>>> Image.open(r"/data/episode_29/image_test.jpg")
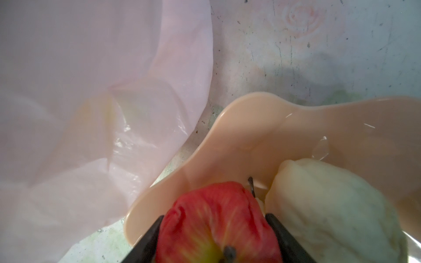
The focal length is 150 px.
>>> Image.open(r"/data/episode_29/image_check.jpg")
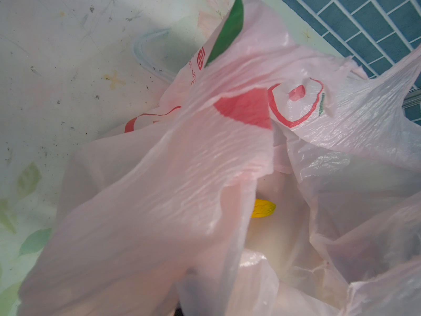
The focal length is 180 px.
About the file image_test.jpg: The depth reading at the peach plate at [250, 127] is 4.1 inches.
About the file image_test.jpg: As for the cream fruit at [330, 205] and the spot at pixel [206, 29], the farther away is the spot at pixel [206, 29].
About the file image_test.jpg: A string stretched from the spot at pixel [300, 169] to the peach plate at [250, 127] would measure 1.7 inches.
